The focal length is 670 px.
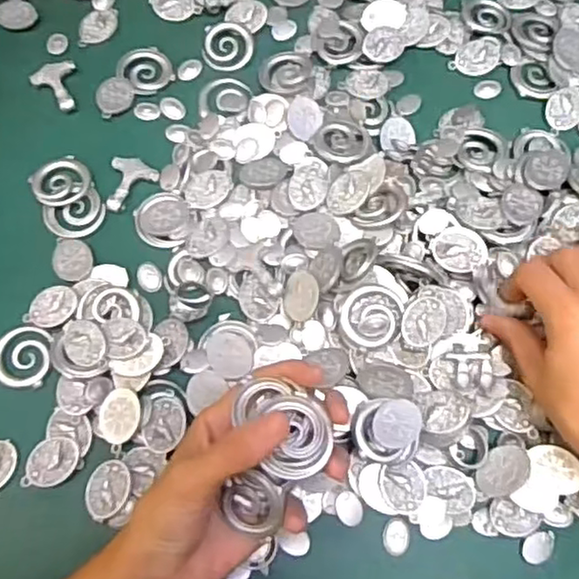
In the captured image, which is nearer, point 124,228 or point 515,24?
point 124,228

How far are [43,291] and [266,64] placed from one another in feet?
0.731

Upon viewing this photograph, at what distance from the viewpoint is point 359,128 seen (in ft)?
1.502

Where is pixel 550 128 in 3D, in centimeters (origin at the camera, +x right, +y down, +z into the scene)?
(18.2, -11.3, 47.2)

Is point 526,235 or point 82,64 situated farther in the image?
point 82,64

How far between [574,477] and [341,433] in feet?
0.429

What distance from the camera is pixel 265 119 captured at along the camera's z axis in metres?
0.466

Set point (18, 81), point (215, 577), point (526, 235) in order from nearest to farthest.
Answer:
point (215, 577)
point (526, 235)
point (18, 81)

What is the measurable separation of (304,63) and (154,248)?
0.174 m

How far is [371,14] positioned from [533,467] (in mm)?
328

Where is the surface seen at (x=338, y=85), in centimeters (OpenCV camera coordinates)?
(3.5, -14.6, 47.6)

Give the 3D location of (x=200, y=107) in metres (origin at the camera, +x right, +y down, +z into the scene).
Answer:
(-0.064, -0.129, 0.471)

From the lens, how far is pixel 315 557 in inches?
14.89

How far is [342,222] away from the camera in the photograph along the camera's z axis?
43.4 centimetres

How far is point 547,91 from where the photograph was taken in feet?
1.579

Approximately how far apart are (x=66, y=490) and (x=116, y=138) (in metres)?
0.232

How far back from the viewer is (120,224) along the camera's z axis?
438mm

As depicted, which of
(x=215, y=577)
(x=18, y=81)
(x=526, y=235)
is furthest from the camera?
(x=18, y=81)

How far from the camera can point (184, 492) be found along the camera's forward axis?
1.016ft

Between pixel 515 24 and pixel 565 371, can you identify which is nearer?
pixel 565 371

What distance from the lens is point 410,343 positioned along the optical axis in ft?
1.293

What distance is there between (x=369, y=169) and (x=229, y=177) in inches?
3.67

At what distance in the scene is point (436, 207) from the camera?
435 millimetres
